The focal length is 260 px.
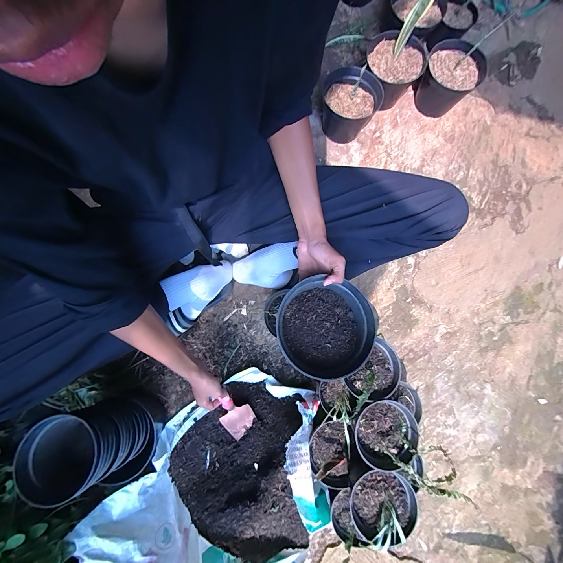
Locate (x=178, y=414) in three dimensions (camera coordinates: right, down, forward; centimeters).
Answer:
(-27.5, 35.3, 69.9)

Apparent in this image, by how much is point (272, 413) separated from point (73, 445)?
1.382 ft

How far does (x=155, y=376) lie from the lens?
71.2 centimetres

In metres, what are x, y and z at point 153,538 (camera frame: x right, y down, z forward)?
(-0.280, 0.563, 0.577)

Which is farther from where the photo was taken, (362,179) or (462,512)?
(462,512)

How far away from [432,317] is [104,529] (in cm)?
93.8

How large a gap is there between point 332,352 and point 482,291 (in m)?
0.614

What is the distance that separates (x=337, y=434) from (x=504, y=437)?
48.7 centimetres

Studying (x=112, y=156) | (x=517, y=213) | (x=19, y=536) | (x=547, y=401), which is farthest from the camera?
(x=517, y=213)

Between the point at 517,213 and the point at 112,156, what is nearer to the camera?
the point at 112,156

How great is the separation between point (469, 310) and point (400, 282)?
220 mm

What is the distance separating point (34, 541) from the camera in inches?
19.25

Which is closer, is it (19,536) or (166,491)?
(19,536)

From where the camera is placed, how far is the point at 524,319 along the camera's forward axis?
2.595ft

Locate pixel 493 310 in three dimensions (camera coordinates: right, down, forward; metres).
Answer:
(0.638, 0.088, 0.791)

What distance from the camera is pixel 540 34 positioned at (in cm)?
95.3

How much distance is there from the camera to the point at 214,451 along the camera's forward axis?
0.687 m

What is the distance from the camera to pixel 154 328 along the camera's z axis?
0.466 m

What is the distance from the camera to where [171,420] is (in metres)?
0.692

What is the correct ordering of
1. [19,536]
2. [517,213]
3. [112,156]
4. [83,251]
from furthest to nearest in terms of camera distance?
[517,213] > [19,536] > [83,251] > [112,156]

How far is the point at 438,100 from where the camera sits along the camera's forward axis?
0.841 metres

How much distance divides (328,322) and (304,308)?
52 mm

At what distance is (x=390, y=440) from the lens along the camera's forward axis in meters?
0.554
